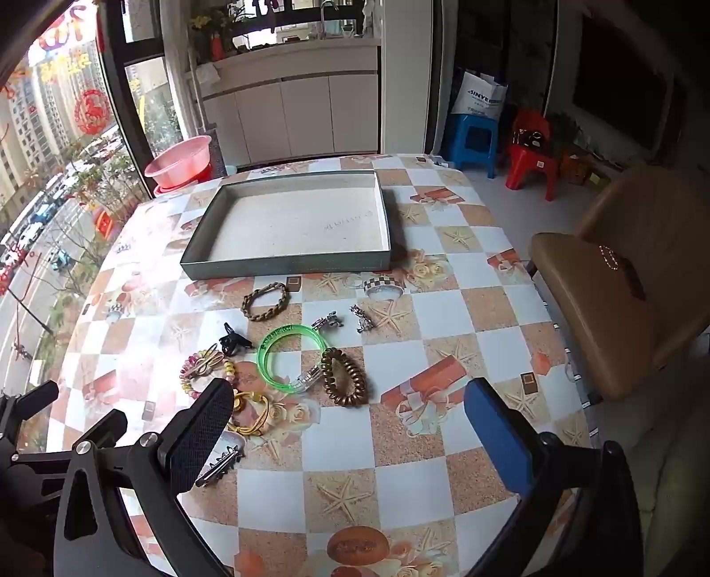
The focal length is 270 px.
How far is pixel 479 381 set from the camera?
94mm

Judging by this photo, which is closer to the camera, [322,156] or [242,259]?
[242,259]

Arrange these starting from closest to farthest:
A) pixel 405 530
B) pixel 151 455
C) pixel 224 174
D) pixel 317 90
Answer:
pixel 151 455, pixel 405 530, pixel 317 90, pixel 224 174

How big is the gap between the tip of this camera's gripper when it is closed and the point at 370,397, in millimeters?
140

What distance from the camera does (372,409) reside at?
0.249 metres

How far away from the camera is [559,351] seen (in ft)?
0.865

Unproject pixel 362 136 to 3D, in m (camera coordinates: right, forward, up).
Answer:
(0.094, 1.526, 1.072)

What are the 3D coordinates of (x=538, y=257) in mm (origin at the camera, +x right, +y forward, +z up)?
(485, 564, 116)

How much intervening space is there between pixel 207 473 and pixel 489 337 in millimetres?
338

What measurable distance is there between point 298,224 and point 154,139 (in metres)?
1.543

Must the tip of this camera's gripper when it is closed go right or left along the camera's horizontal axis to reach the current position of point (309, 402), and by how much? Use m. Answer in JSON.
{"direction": "left", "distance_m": 0.039}

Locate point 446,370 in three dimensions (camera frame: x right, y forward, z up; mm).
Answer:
(104, 267, -70)

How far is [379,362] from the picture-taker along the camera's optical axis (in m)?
0.278

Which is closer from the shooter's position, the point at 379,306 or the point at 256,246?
the point at 379,306

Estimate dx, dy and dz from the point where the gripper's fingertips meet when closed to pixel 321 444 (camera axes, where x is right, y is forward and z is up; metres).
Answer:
(-0.026, 0.101, -0.095)

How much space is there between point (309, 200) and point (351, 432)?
369mm

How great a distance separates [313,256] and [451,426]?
0.243 metres

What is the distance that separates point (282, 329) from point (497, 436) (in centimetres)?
25.2

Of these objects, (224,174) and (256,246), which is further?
(224,174)

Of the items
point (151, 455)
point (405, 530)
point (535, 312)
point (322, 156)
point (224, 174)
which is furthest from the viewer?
point (322, 156)

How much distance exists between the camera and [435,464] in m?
0.210

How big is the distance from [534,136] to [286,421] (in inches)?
85.02

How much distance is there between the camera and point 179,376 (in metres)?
0.271

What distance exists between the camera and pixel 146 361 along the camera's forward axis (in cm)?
28.0

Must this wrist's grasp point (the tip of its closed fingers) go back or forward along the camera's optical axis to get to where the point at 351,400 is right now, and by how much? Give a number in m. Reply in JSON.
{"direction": "forward", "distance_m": 0.118}

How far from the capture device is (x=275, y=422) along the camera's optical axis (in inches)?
9.55

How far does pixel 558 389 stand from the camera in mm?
236
